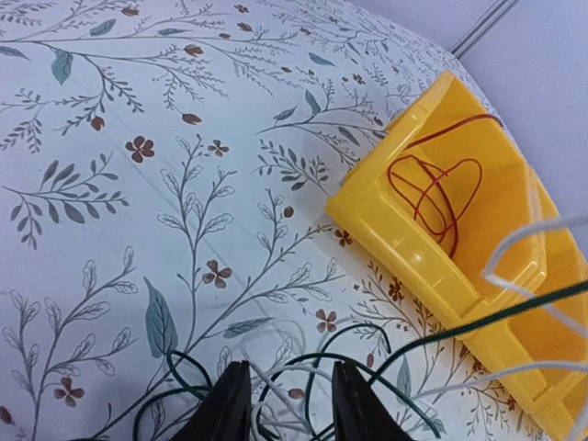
the spot at pixel column 84, row 300 distance from viewpoint: 109 mm
distance between the spot at pixel column 467, row 196 and the spot at pixel column 84, row 300: 308 mm
farther of the spot at pixel column 66, row 198 and the spot at pixel column 423, row 419: the spot at pixel column 423, row 419
greater camera distance (the spot at pixel column 160, row 224, the spot at pixel column 467, row 196): the spot at pixel column 467, row 196
the spot at pixel column 96, row 15 depth value: 181 mm
distance the spot at pixel column 310, row 98 to the spot at pixel column 160, row 224: 161 mm
camera range to the spot at pixel column 310, row 98: 242 mm
Euclidean distance the spot at pixel column 96, row 15 to the spot at pixel column 66, row 198: 170 mm
